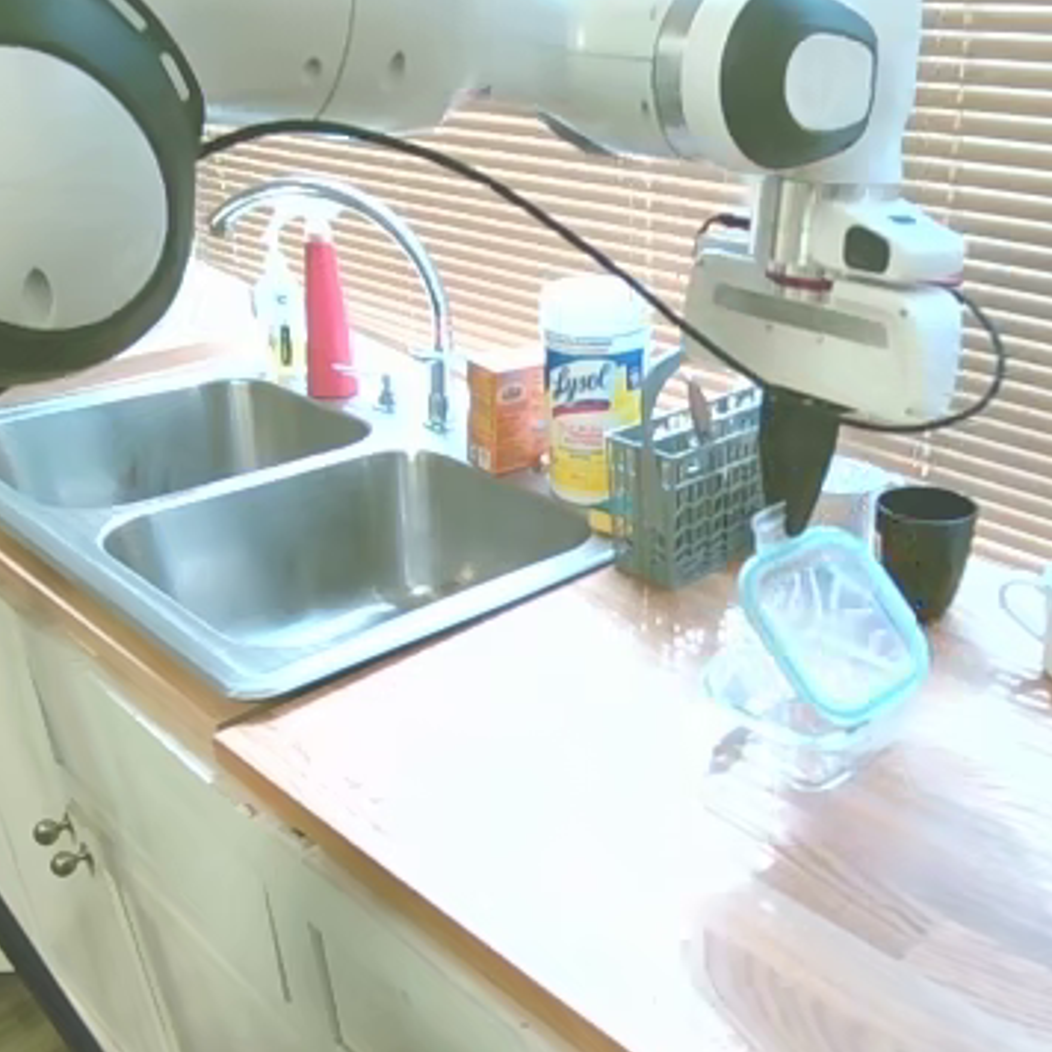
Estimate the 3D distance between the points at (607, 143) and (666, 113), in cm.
6.8
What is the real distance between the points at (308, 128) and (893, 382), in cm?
35.5
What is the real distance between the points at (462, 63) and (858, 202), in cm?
28.5
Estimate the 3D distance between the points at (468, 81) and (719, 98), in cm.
16.4
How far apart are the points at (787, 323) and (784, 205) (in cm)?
7.6
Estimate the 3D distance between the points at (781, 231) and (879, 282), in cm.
6.6
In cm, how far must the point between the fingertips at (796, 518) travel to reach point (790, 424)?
6.7
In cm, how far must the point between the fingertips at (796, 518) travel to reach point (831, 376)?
11.0
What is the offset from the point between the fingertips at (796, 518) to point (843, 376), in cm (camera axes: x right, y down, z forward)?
1.9, -7.4, -8.6
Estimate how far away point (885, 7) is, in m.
0.60
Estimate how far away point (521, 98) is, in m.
0.59
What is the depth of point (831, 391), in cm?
69.9
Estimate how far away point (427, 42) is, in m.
0.40
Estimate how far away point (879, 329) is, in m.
0.66
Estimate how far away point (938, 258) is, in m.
0.63
